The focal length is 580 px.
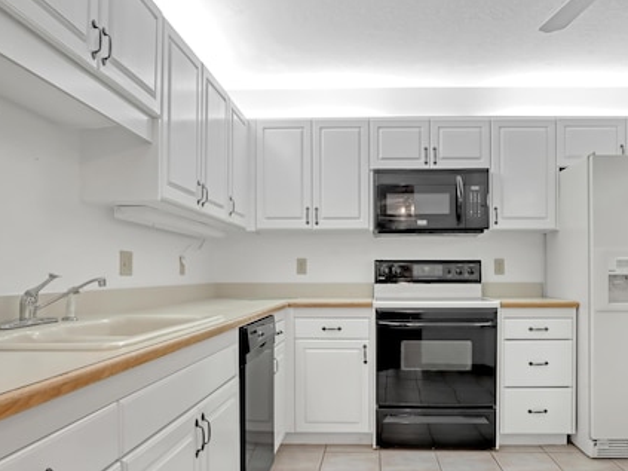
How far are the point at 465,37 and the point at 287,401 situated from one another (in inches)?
95.7

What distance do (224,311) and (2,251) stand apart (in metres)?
1.12

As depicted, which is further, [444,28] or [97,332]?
[444,28]

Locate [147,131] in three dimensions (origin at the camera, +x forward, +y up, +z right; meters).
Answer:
(2.25, 0.40, -0.63)

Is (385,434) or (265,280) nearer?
(385,434)

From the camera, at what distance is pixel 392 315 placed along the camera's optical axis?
3519 mm

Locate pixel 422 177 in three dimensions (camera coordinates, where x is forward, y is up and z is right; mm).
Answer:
(3868, 391, 736)

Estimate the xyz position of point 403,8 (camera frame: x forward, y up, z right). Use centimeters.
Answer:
(301, 119, 47)

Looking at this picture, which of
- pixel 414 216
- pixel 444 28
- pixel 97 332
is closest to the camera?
pixel 97 332

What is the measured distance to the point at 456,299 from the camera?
3896mm

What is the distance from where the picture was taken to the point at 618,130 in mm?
3818

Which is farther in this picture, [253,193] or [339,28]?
[253,193]

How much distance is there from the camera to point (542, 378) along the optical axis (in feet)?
11.3

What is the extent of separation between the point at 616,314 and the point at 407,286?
137 cm

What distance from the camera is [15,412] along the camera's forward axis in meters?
0.91

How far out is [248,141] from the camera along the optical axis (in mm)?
3957

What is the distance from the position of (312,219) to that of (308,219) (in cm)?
3

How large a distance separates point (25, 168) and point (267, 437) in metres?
1.64

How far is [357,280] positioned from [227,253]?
96 centimetres

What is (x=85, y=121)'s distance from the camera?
7.02 ft

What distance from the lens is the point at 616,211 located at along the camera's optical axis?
10.5 feet

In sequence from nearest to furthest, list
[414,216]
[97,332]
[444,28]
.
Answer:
1. [97,332]
2. [444,28]
3. [414,216]

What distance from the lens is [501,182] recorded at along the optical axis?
386 cm
